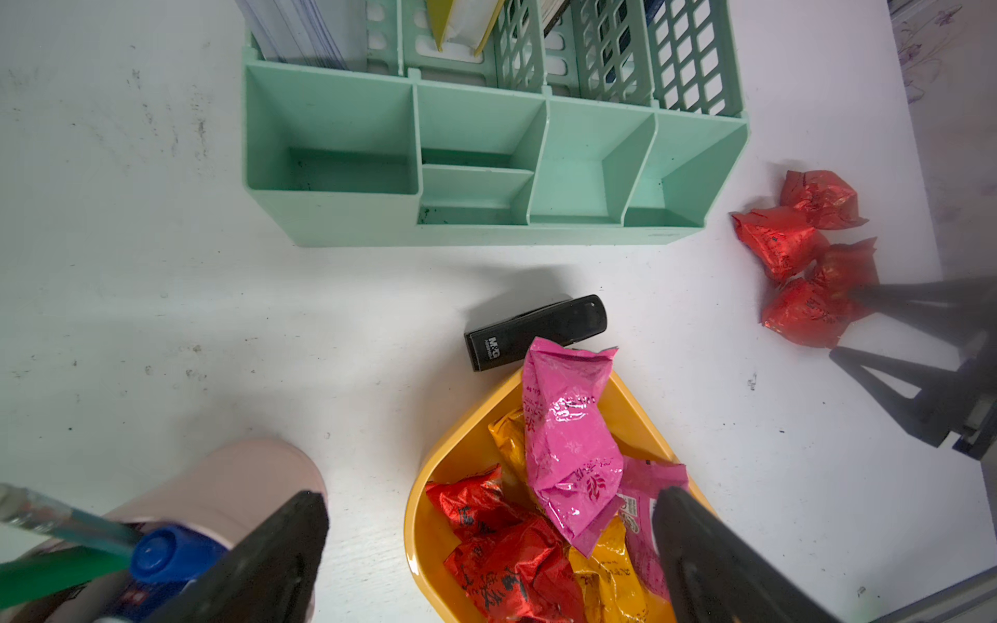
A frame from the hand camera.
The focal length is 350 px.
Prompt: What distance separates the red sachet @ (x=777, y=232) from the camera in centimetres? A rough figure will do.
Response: 33 cm

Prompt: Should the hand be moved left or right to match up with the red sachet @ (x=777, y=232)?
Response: right

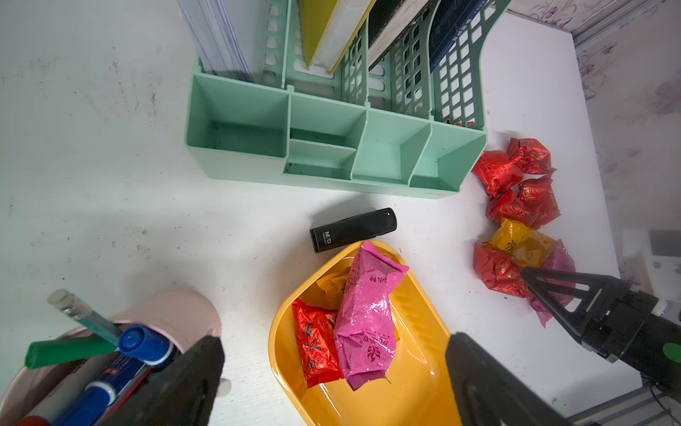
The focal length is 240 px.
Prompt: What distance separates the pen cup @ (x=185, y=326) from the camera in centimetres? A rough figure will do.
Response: 17 cm

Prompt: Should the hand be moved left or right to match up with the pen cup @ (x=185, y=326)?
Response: left

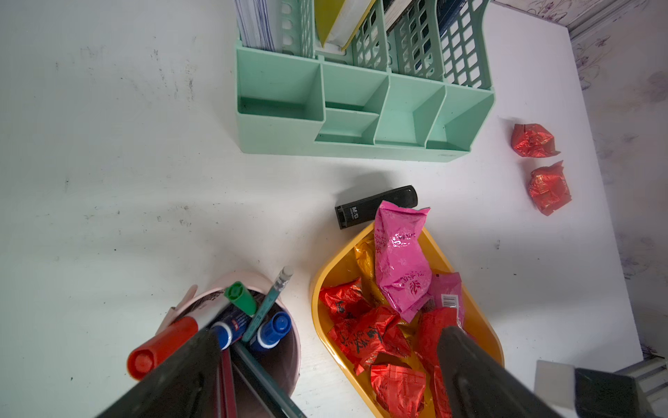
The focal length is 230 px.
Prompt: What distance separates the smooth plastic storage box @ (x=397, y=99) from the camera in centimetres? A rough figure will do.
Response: 31 cm

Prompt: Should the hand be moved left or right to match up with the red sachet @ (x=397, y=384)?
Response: right

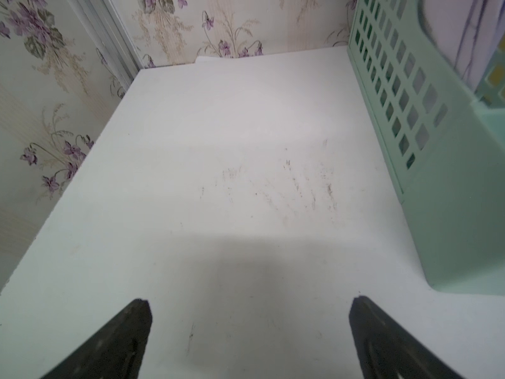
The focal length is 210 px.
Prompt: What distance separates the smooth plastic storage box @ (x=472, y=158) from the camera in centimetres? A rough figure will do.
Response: 11 cm

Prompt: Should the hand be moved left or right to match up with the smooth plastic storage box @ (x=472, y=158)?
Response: right

